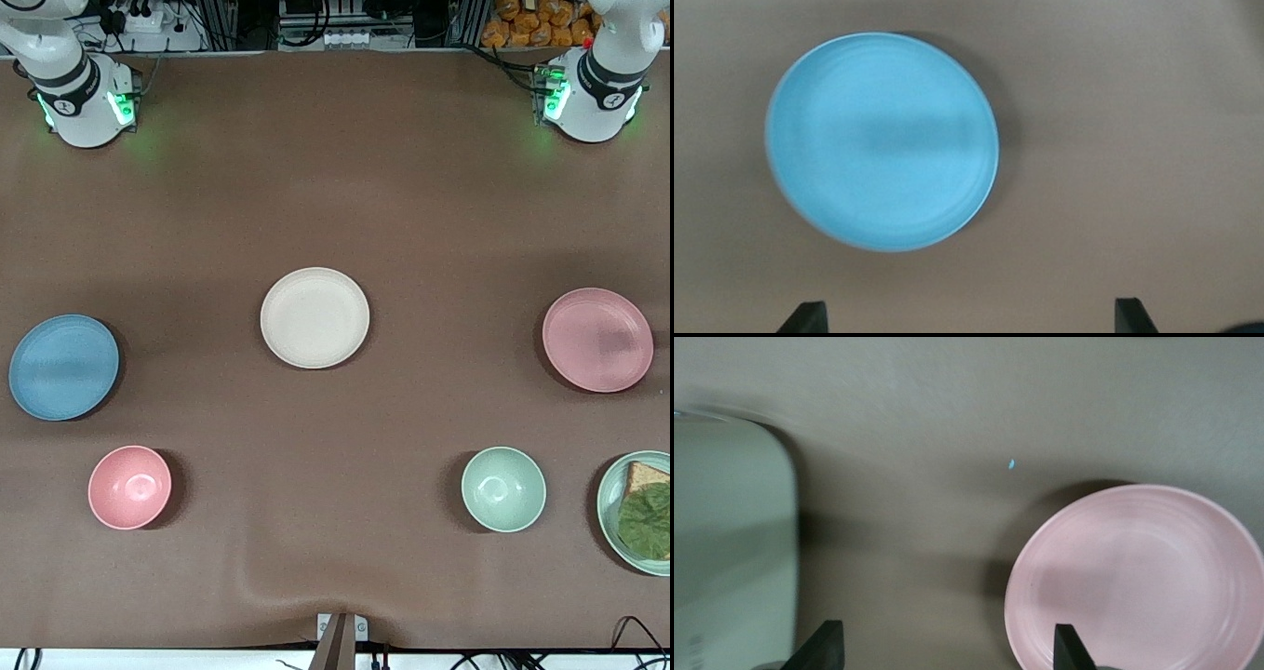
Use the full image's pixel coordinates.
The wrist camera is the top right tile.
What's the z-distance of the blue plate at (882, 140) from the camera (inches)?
About 17.3 in

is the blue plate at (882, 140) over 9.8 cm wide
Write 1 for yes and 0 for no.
1

